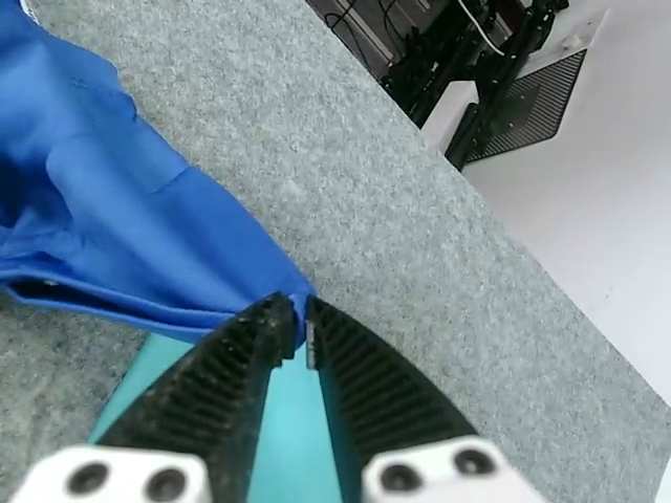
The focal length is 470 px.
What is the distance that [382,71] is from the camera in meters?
1.269

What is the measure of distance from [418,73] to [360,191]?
3.288 feet

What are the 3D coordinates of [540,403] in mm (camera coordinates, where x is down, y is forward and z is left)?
(131, 395, -174)

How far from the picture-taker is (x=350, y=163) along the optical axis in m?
0.332

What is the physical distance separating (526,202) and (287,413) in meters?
0.798

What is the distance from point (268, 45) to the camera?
312 mm

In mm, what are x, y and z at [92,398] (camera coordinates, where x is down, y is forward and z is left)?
(77, 240, 119)

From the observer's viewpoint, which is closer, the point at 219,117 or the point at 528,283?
the point at 219,117

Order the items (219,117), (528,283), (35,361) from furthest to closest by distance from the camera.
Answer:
(528,283) > (219,117) > (35,361)

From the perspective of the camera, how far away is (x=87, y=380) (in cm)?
24.0

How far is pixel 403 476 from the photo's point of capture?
7.8 centimetres

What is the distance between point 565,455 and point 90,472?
1.401 feet

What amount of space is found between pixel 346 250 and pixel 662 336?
49.0 centimetres

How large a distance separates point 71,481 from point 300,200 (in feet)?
0.815

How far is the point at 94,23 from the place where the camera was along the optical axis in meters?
0.263

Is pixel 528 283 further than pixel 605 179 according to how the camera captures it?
No

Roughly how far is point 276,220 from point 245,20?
0.130 metres

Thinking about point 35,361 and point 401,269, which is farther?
point 401,269

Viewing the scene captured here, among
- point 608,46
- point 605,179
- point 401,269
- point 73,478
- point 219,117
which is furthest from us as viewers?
point 608,46

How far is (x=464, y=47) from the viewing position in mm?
1257

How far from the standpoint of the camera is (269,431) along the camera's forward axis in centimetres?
26.4

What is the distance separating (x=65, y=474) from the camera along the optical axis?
0.233ft

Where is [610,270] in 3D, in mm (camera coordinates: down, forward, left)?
(37, 698, -411)
